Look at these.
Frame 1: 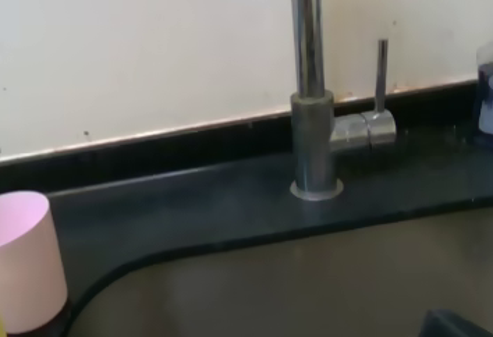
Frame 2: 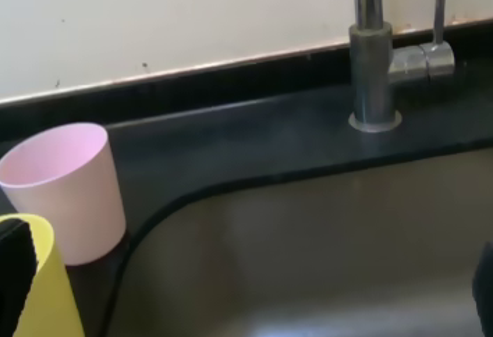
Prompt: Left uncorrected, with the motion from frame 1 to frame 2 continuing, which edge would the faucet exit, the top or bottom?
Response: Top

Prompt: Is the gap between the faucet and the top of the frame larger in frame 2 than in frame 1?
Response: No

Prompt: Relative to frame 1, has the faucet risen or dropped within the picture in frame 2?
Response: Risen

